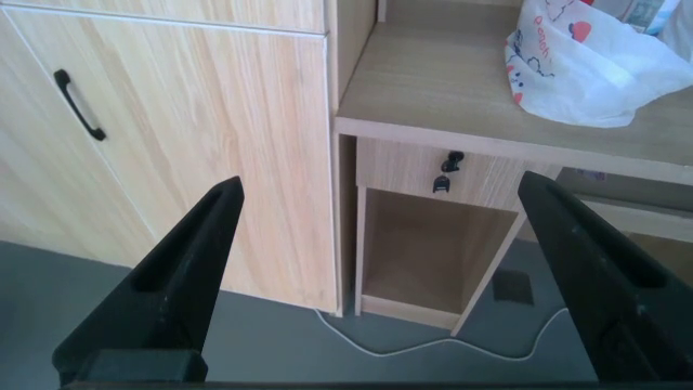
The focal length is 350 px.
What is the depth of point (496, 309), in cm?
102.3
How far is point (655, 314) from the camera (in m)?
0.07
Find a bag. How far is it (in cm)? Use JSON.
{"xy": [590, 69], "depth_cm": 42.3}
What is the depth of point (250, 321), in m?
1.00
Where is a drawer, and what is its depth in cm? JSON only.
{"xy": [397, 167], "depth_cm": 54.3}
